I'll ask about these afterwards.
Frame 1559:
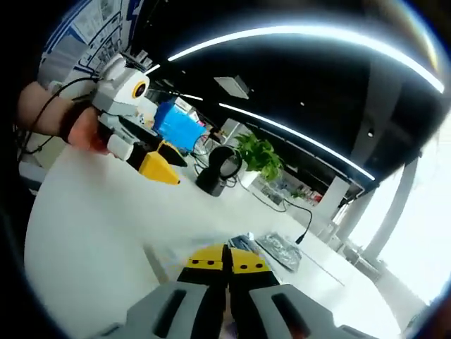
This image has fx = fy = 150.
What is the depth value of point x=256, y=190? 1.07 metres
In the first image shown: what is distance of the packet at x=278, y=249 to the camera 0.31 metres
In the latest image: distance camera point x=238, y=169 0.43 metres
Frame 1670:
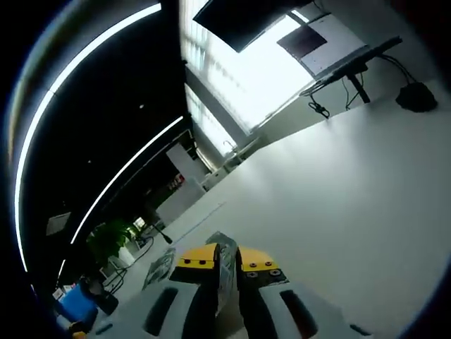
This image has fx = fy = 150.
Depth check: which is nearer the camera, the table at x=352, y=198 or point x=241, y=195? the table at x=352, y=198
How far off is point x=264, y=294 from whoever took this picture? 0.05 metres
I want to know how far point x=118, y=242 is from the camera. 0.59 metres
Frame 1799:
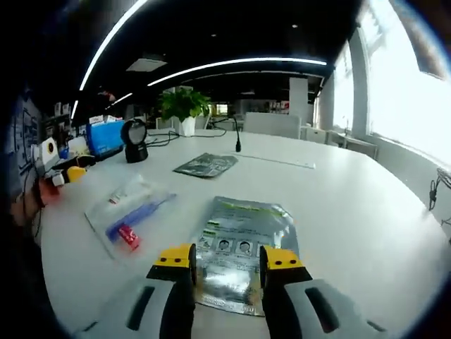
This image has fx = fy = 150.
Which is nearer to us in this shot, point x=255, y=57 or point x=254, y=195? point x=254, y=195
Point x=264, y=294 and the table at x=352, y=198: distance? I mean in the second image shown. 0.13 metres
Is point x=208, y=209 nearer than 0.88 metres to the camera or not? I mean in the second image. yep
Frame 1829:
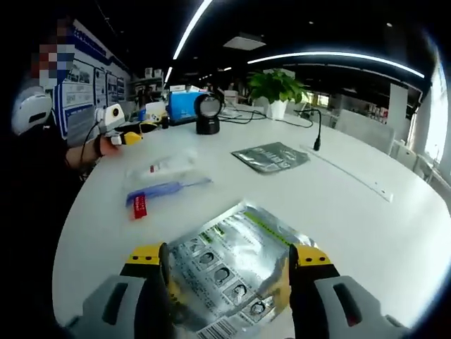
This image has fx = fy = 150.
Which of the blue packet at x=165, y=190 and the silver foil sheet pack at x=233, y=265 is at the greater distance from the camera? the blue packet
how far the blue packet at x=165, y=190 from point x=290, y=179 0.20 metres
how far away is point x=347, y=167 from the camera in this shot 0.31 metres
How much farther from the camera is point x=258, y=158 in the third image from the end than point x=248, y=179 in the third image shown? 0.41 metres
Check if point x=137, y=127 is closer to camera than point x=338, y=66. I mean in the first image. yep
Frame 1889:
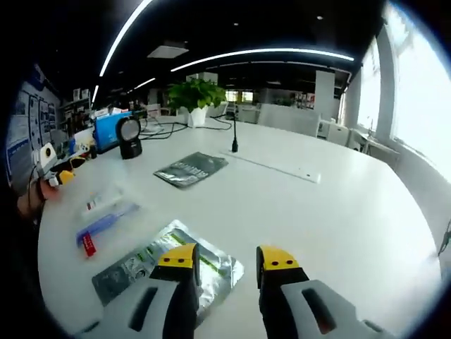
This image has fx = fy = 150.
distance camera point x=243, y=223 0.20 metres
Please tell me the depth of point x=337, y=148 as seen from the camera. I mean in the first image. 3.18 metres
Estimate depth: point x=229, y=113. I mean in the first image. 5.66 metres
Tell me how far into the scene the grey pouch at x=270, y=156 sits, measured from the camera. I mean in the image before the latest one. 0.32 metres
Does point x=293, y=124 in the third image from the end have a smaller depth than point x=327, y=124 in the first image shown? yep
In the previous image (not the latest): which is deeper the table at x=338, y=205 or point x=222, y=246 the table at x=338, y=205
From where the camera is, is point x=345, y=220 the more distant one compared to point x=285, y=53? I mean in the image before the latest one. nope
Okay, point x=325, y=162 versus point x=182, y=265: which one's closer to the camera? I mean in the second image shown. point x=182, y=265
